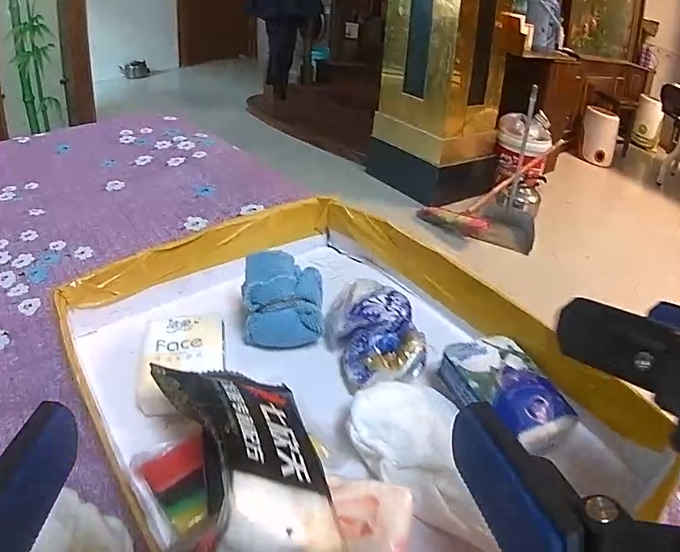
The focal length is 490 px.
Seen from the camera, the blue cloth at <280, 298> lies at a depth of 0.29 m.
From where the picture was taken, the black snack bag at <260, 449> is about 0.17 m away.
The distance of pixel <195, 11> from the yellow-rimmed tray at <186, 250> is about 4.98 m.
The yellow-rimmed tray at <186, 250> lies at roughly 0.33 m from the camera.
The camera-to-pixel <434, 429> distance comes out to 0.23 m.
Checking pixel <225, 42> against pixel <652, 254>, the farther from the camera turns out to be pixel <225, 42>.
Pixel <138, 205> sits 0.46 m from the camera.
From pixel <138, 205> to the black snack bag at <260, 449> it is 0.36 m.
